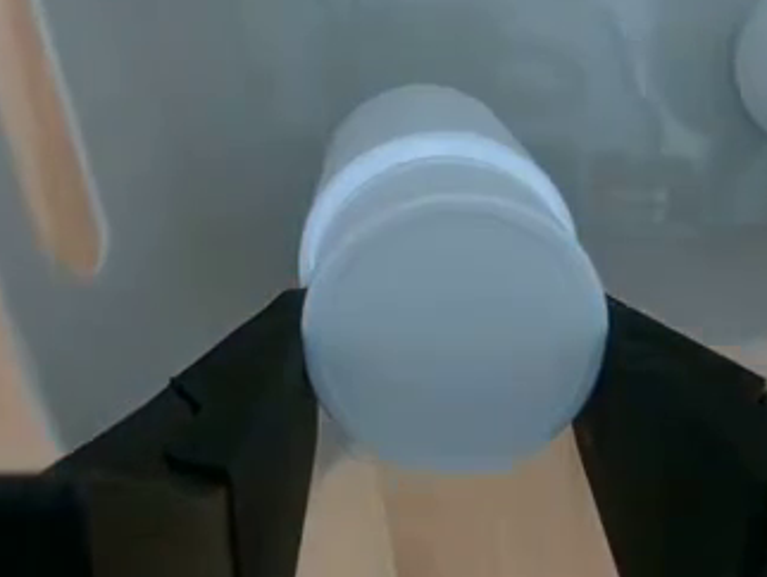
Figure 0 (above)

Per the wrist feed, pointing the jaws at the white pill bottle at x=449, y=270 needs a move up.
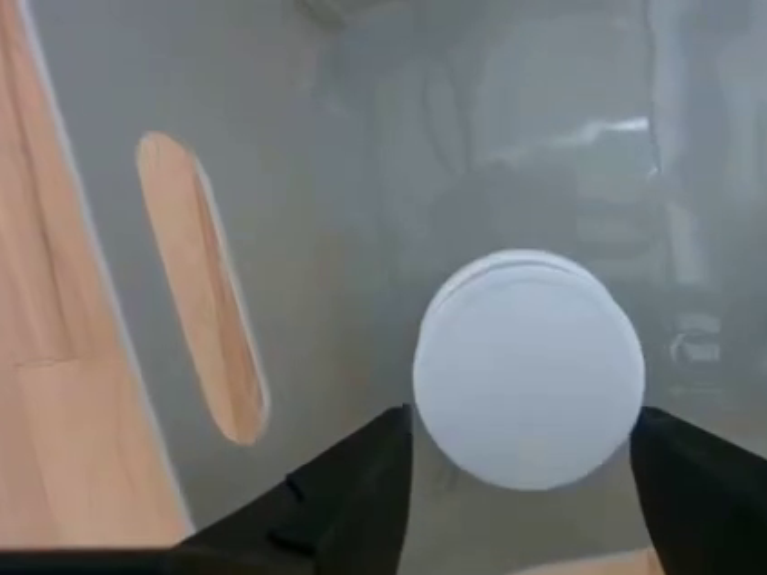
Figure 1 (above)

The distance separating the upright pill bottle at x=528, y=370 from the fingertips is two centimetres.
